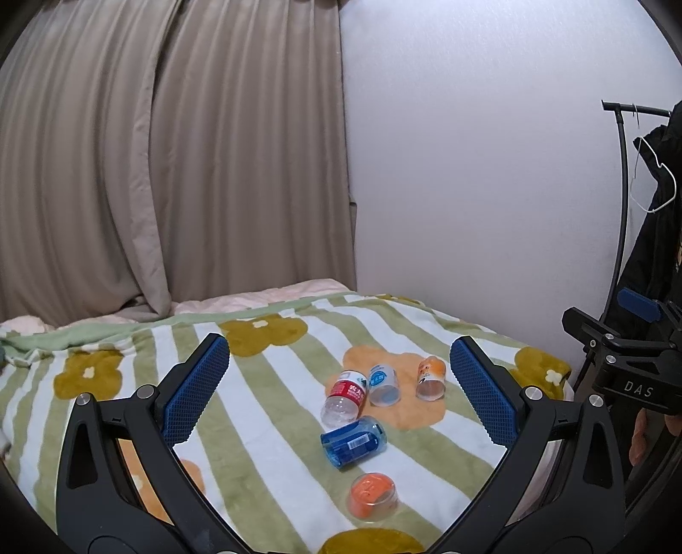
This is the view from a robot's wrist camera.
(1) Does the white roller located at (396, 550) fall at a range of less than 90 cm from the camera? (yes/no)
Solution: I don't see any white roller in this image.
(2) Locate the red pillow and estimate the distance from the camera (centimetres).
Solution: I'd need a view that shows the red pillow, and this one doesn't.
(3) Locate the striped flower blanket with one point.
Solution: (264, 384)
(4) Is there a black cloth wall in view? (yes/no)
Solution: No.
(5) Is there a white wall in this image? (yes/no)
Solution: Yes.
